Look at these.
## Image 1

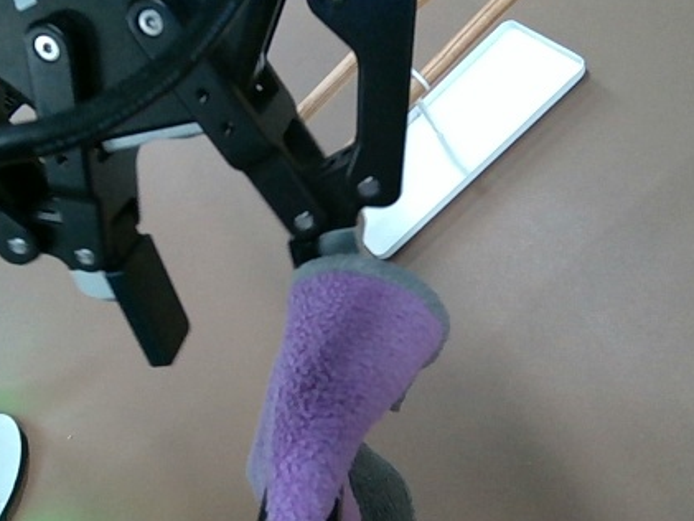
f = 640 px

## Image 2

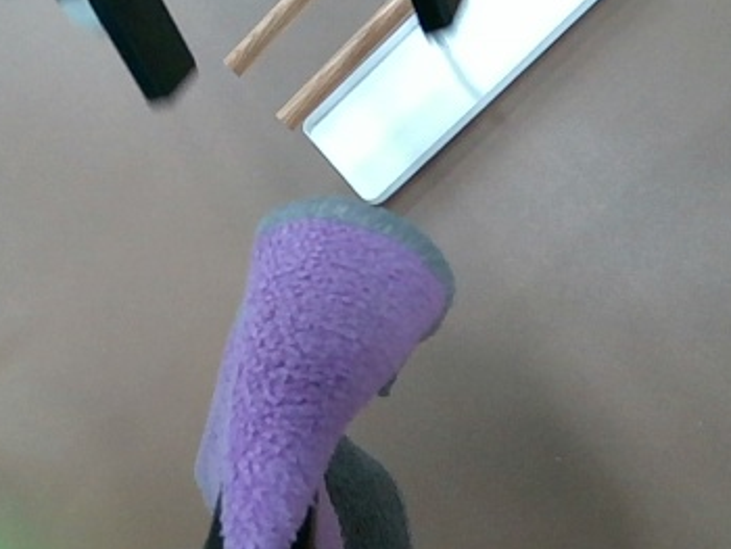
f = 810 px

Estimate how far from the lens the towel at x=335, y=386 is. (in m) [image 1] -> 0.157 metres.
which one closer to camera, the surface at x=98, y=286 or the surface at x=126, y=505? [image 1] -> The surface at x=98, y=286.
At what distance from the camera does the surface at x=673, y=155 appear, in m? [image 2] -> 0.468 metres.
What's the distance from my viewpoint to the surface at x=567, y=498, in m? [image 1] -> 0.399 metres.
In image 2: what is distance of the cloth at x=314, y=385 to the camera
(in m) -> 0.143 metres.
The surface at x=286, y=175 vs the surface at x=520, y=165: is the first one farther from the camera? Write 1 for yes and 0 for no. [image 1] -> 0
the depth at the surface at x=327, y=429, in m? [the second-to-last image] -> 0.151 metres.
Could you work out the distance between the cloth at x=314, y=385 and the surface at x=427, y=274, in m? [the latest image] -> 0.035 metres.
